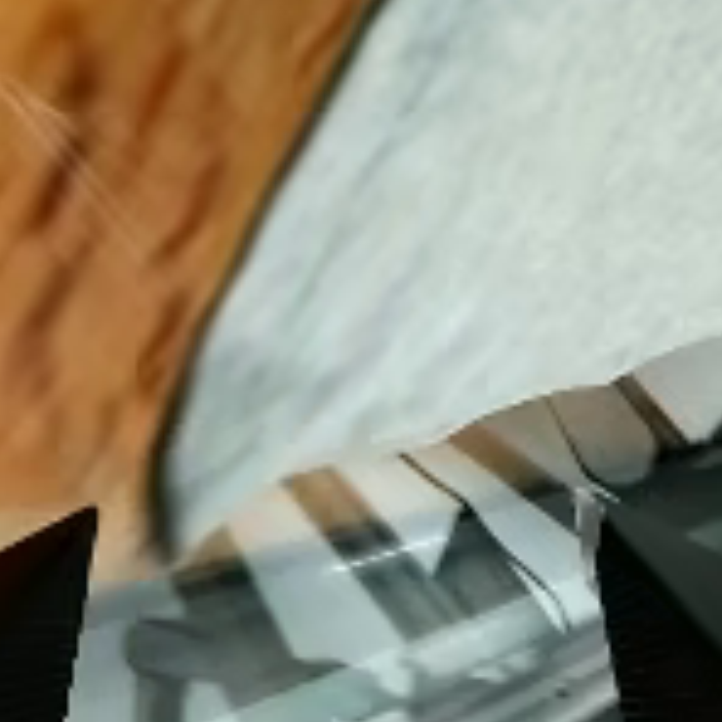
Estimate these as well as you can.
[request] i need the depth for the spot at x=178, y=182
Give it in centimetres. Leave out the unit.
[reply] 16.9
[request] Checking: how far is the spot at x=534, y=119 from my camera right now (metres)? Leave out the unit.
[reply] 0.205
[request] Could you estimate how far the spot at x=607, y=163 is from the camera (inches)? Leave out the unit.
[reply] 8.9
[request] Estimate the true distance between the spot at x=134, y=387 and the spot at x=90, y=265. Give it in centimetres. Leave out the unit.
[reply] 3.0
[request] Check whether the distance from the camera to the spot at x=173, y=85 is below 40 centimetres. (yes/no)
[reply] Yes
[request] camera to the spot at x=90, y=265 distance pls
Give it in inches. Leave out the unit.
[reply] 6.7
